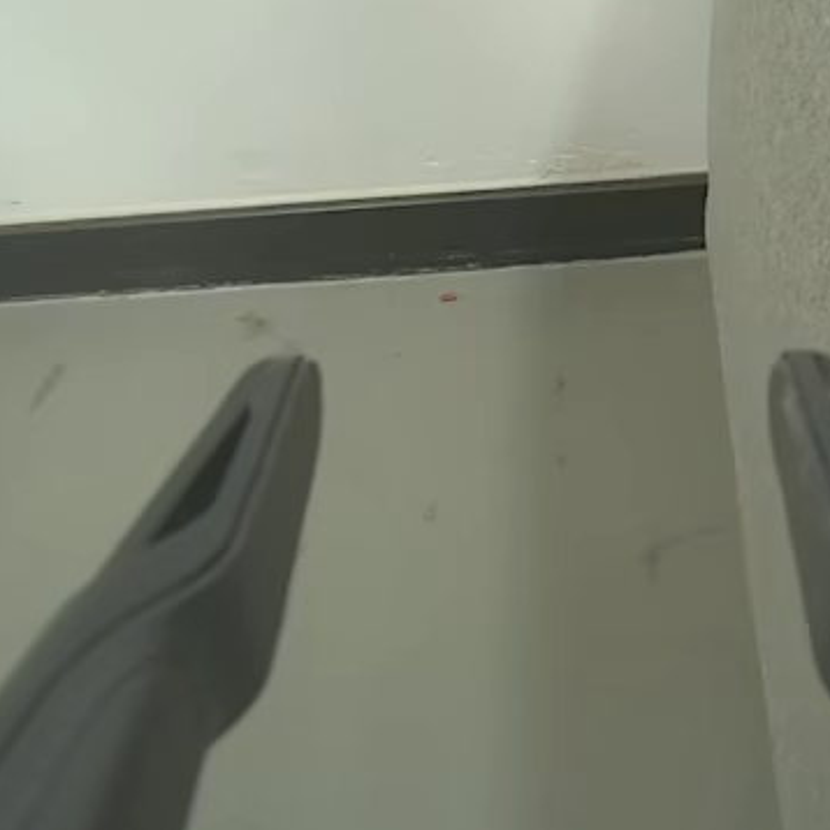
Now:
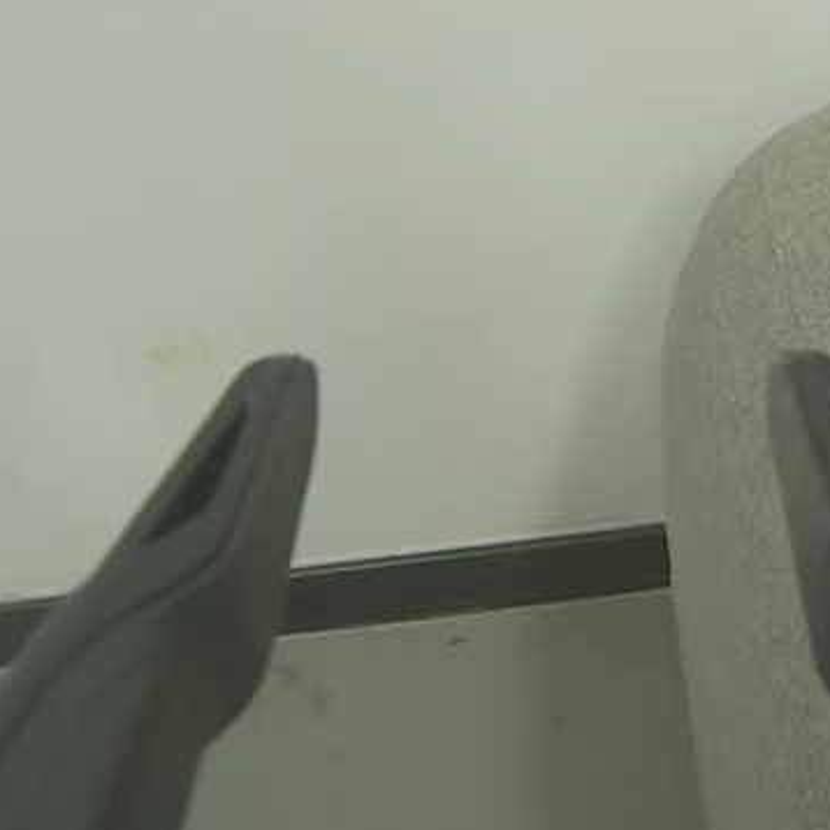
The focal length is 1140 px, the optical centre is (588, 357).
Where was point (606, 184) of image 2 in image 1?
out of view
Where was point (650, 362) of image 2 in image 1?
out of view
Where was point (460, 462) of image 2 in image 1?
[456, 82]
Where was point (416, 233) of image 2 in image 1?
out of view
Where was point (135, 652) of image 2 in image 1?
on the gripper
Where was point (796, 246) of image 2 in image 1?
out of view
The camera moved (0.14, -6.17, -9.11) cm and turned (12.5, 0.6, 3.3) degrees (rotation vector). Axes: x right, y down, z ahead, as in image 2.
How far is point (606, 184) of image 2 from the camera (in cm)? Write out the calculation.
Same point in image 1: out of view, so can't triangulate
Depth by eye ≈ 50.7 cm
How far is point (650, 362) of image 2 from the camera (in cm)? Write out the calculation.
Same point in image 1: out of view, so can't triangulate
Depth by eye ≈ 57.0 cm
